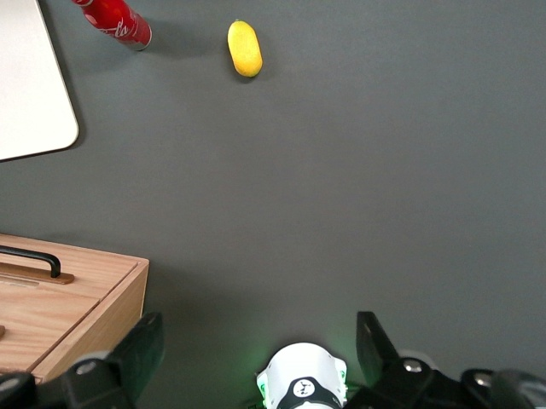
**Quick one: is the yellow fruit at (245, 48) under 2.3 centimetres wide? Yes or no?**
no

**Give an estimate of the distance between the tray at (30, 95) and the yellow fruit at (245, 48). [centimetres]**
36.5 centimetres

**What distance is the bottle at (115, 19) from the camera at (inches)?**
17.0 inches

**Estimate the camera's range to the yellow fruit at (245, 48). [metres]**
0.504 metres

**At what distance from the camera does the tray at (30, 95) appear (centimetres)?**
53.8 centimetres

